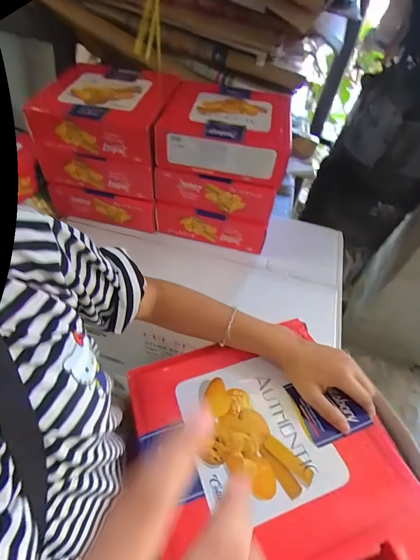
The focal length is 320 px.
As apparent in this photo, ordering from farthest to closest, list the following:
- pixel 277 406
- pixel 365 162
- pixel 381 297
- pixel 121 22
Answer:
pixel 381 297, pixel 365 162, pixel 121 22, pixel 277 406

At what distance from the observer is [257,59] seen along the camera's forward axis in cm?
82.9

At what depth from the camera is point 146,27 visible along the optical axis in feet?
2.595

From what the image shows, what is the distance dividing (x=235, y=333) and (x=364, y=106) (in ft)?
2.611

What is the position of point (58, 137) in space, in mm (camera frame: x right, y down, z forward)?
(-318, -299, 683)

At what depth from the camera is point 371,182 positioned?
3.730ft

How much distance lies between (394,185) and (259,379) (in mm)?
951

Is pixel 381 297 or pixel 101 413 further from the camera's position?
pixel 381 297

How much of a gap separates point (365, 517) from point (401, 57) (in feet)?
3.659

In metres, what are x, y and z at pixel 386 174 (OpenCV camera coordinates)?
(0.582, -0.347, 1.072)

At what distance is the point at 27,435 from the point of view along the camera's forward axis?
0.731 ft

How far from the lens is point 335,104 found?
176.1cm

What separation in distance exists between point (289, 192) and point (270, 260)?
1.757ft

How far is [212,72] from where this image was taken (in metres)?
0.877

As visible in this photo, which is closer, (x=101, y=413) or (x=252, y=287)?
(x=101, y=413)

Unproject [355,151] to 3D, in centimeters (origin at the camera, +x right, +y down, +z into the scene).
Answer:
(49.0, -43.4, 109.3)

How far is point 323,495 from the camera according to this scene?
1.096 feet

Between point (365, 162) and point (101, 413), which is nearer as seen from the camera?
point (101, 413)

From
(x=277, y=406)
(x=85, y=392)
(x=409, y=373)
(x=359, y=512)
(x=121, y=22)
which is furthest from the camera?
(x=409, y=373)

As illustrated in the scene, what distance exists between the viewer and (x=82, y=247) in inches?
11.75

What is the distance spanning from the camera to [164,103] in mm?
699

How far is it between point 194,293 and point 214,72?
0.710 metres

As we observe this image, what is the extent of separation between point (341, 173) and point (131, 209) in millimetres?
831
